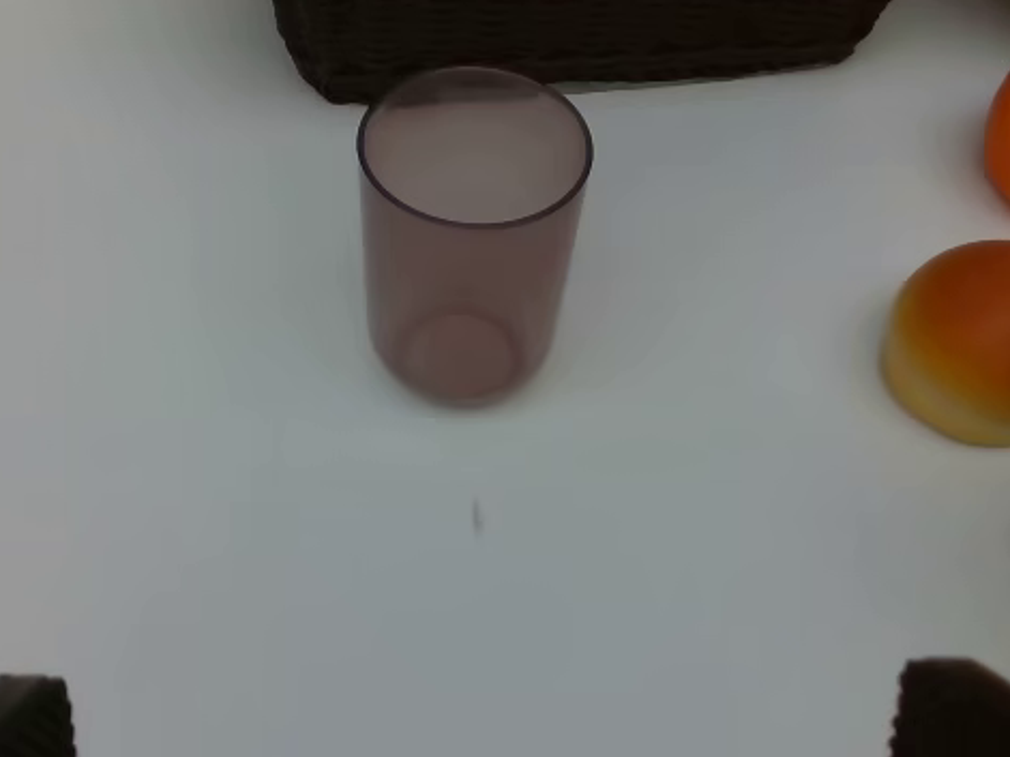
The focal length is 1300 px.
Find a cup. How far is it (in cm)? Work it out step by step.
Location: (474, 157)
Edges: (476, 67), (476, 404)
Apparent size = 404 - 67 = 337 px
True size ~ 10.7 cm
Depth = focal length * true size / apparent size = 1300 * 10.7 / 337 = 41.3 cm
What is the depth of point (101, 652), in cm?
37.5
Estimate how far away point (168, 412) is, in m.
0.429
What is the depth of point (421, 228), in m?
0.356
